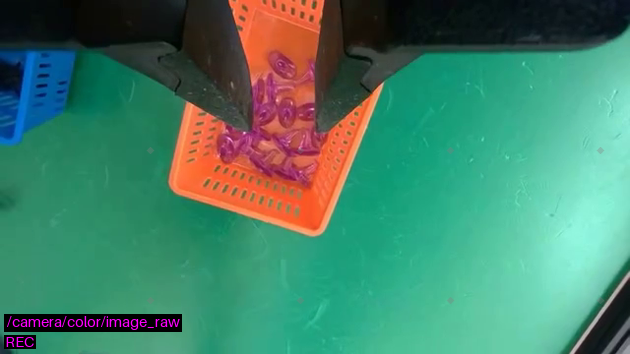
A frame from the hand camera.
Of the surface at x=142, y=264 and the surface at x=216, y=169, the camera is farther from the surface at x=142, y=264.
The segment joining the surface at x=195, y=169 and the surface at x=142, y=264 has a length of 5.1 inches.
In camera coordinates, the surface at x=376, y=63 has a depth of 2.4 inches.
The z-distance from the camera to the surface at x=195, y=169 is 9.4 inches.
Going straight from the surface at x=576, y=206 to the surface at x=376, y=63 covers 12.9 inches.
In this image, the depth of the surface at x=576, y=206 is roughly 11.4 inches.
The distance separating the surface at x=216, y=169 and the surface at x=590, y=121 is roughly 12.4 inches.
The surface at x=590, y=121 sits 10.5 inches from the camera.
